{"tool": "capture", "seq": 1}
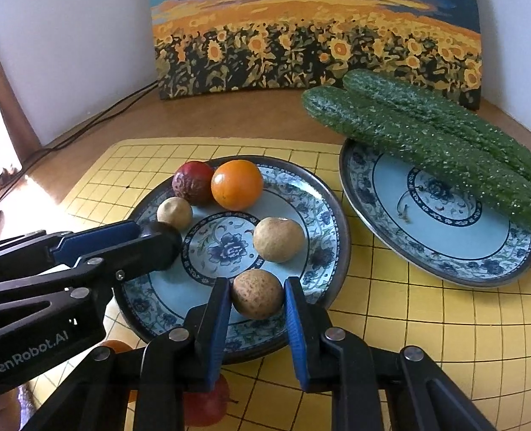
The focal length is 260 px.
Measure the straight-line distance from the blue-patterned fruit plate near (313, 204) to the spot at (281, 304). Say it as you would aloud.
sixty-eight millimetres
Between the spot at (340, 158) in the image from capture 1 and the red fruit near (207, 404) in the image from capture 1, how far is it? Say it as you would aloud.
one hundred fifty-six millimetres
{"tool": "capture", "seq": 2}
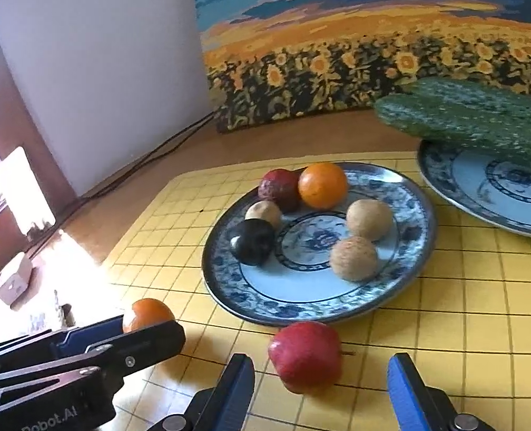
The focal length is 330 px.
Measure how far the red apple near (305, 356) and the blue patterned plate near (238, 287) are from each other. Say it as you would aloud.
seventy-four millimetres
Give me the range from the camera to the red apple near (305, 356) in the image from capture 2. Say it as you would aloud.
one hundred ten millimetres
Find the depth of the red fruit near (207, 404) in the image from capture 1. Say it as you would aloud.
seventy-nine millimetres
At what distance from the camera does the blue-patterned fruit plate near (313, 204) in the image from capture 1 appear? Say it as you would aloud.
one hundred fifty-seven millimetres
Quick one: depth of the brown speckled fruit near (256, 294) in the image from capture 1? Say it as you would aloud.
one hundred five millimetres
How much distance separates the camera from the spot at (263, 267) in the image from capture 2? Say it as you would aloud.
one hundred eighty-seven millimetres
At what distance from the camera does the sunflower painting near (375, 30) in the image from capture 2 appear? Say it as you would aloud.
three hundred twenty-four millimetres
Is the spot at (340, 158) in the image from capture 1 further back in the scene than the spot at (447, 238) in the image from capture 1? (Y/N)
Y
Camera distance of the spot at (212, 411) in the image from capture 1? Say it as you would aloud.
eighty millimetres
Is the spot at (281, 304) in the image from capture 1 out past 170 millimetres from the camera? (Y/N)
N
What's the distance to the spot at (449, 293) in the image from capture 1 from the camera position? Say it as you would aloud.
one hundred fourteen millimetres
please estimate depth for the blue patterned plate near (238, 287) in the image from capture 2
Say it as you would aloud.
one hundred seventy-seven millimetres
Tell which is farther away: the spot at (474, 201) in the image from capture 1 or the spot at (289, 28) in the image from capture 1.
the spot at (289, 28) in the image from capture 1
